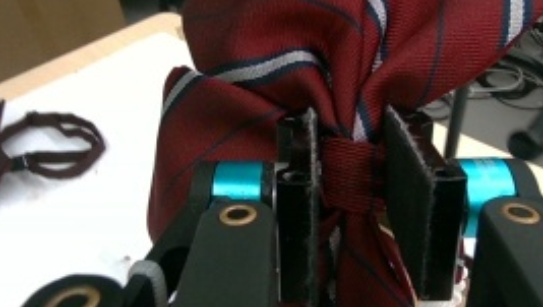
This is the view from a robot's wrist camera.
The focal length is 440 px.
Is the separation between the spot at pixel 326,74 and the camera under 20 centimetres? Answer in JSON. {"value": true}
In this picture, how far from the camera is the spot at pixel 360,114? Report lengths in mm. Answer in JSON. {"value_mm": 104}
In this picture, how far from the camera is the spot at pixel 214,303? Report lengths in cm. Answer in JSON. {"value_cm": 5.4}
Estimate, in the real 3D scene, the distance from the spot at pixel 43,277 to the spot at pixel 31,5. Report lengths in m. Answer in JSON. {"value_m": 1.703}
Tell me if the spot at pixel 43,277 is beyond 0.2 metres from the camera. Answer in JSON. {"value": true}
